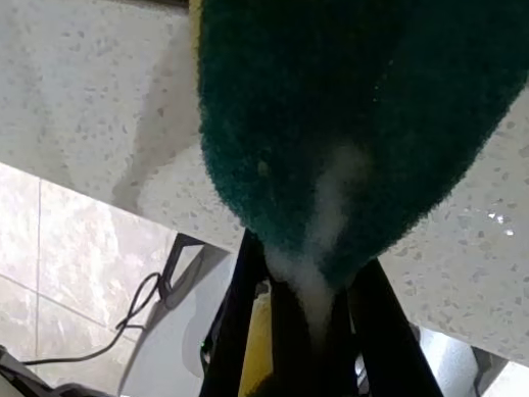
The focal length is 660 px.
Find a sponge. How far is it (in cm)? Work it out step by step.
Location: (372, 39)
Opposite edges: (195, 46), (475, 155)
Span in the image = √((475 - 195)² + (155 - 46)²) = 300 px
Real span ≈ 4.2 cm
Distance = focal length × real span / span in the image = 660 × 4.2 / 300 = 9.2 cm
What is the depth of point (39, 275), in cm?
170.0
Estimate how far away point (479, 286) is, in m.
0.25
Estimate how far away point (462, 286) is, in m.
0.26
